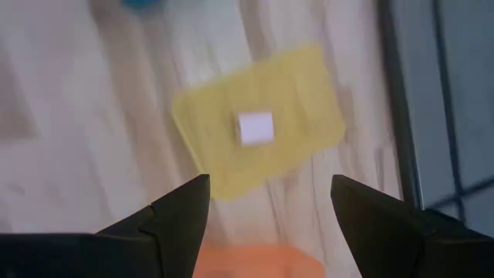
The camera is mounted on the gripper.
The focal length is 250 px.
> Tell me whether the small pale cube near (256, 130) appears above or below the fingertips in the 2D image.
above
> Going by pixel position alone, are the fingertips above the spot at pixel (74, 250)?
yes
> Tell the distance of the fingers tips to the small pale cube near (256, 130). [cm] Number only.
21
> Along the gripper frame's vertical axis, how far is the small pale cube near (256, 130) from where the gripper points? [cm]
4 down
